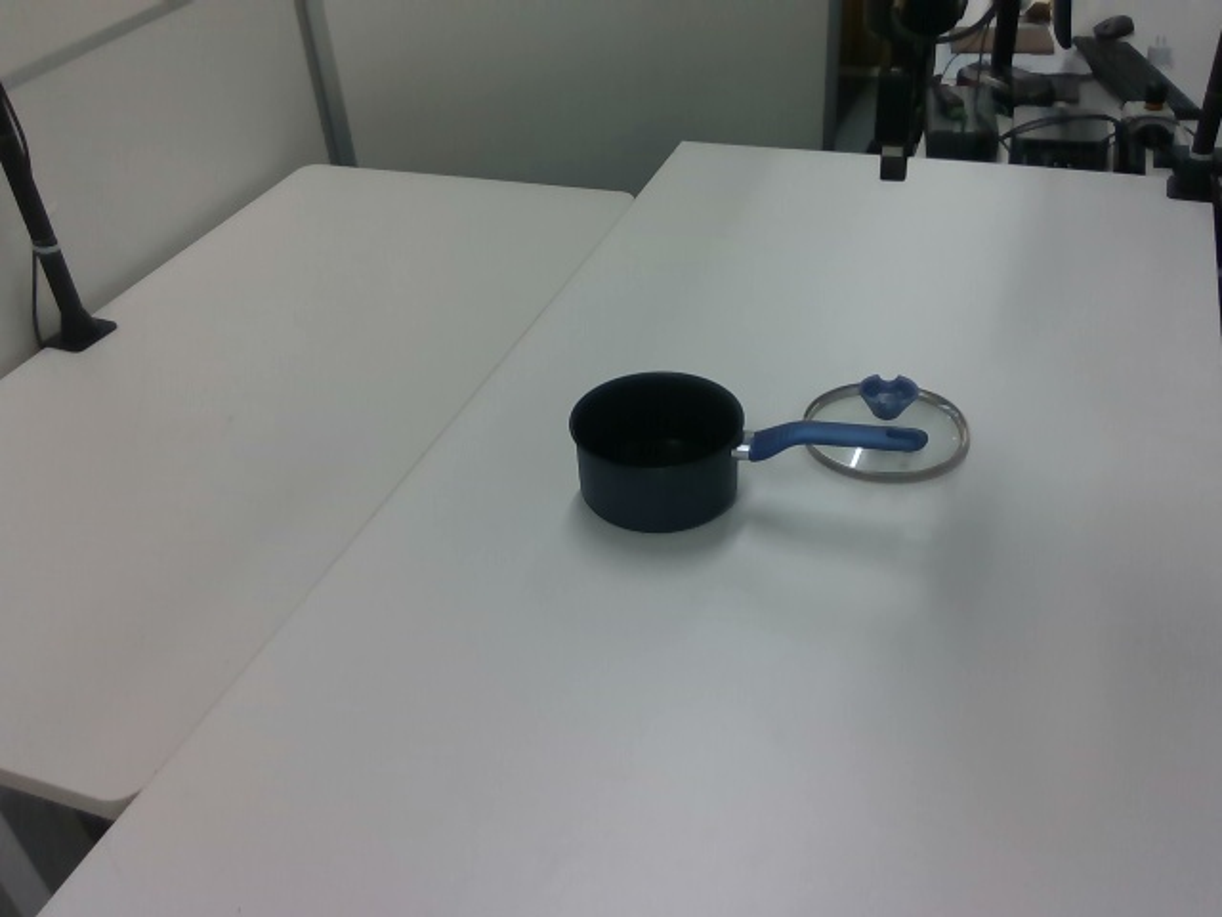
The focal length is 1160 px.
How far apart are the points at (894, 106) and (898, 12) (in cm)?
7.0
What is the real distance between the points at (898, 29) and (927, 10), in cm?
2.5
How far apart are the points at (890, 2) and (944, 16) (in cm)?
4.4
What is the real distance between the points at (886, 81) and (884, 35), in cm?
4.2
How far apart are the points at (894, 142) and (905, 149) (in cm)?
3.1
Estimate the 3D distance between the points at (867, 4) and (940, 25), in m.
0.060
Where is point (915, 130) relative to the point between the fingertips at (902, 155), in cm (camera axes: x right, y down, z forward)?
1.9, -2.9, 2.7
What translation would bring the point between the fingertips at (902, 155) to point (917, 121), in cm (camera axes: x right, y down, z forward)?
1.9, -3.6, 2.1
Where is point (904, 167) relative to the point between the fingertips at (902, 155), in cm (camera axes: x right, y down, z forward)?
-1.0, 2.2, -4.6
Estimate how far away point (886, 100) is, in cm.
92.4
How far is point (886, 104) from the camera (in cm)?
92.6
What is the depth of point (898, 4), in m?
0.906
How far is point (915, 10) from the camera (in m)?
0.905
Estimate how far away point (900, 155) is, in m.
0.965
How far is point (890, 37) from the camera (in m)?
0.925
